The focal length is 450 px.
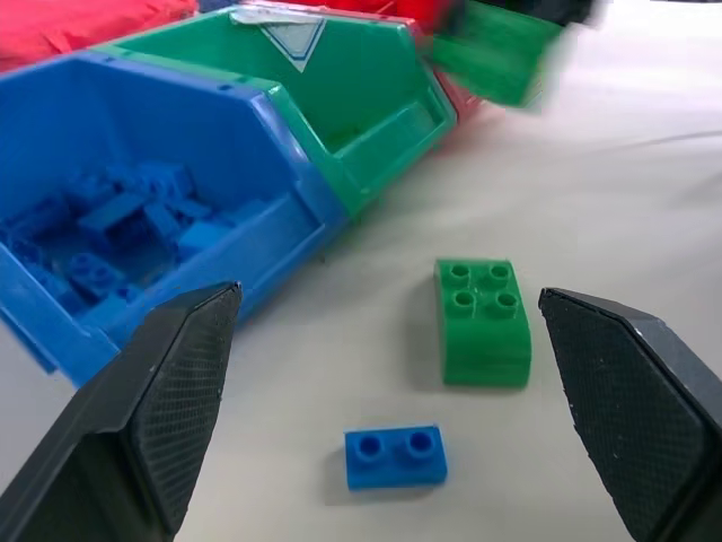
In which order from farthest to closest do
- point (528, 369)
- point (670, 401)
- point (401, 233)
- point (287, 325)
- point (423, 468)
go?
point (401, 233)
point (287, 325)
point (528, 369)
point (423, 468)
point (670, 401)

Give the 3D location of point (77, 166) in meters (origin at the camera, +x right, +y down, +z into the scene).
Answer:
(-0.155, -0.058, 0.241)

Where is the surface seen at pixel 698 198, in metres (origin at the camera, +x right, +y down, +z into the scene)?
(0.196, -0.043, 0.253)

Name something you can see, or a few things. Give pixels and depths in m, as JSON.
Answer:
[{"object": "blue brick", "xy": [395, 457], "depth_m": 0.141}]

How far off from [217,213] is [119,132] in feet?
0.258

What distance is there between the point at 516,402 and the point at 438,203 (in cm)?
13.3

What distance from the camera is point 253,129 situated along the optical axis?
0.190 metres

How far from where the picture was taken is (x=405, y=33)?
26.3 cm

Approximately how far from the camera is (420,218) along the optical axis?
0.254m

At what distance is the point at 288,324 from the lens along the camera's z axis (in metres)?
0.201

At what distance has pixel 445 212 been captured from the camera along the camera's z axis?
0.842ft

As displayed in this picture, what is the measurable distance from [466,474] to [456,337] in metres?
0.048

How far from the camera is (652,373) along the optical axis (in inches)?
2.63

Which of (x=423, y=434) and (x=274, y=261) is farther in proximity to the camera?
(x=274, y=261)

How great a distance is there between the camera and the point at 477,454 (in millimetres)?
152

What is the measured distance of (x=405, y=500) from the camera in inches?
5.60

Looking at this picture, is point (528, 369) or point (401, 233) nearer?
point (528, 369)

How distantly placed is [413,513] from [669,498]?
3.64 inches
